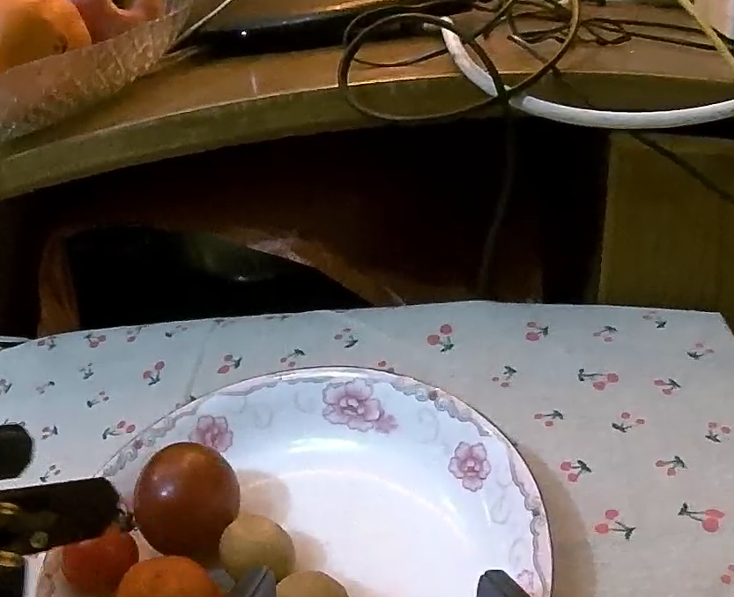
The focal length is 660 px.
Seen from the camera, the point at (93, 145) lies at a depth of 0.311 m.
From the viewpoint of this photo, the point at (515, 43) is 0.307 m away.
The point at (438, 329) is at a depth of 0.330 m.
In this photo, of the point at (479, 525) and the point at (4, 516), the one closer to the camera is the point at (4, 516).
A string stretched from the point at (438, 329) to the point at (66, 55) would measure 0.233 m.
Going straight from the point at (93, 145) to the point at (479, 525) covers 0.258 m.
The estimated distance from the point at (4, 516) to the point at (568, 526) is 0.193 m.
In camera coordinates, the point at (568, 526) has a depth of 0.227 m.
